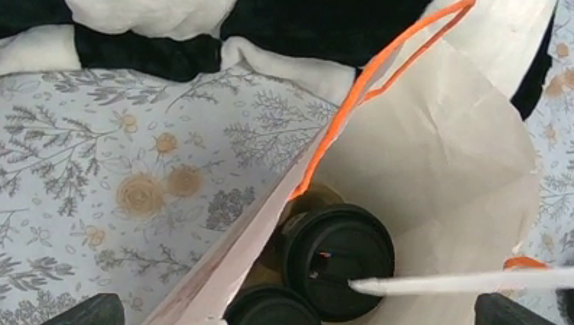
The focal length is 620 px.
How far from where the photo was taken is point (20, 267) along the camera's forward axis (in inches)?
19.82

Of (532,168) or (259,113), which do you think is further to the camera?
(259,113)

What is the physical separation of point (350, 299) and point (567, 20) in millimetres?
533

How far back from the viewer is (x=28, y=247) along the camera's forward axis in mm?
511

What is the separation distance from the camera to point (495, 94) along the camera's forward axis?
1.196ft

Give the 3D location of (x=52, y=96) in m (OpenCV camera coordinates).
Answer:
(-0.205, -0.057, 0.560)

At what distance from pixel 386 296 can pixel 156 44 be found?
304 mm

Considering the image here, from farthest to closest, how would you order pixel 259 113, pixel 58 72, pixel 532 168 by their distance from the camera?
pixel 259 113 > pixel 58 72 > pixel 532 168

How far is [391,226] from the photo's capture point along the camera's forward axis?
0.520m

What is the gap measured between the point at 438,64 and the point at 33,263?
0.355 metres

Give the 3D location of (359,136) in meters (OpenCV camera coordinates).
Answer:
(0.055, -0.019, 0.471)

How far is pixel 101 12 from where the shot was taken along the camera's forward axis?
501 mm

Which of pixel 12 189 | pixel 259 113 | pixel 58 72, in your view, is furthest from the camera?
pixel 259 113

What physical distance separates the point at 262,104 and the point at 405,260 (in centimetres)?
22.8

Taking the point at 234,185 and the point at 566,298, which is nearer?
the point at 234,185

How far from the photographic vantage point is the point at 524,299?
25.08 inches

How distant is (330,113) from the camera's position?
63.9 cm

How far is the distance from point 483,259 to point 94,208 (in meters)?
0.332

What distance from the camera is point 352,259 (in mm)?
454

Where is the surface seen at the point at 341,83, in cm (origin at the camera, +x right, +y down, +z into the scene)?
(5.5, -7.7, 62.5)

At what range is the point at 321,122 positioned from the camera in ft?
2.076

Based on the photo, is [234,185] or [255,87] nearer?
[234,185]
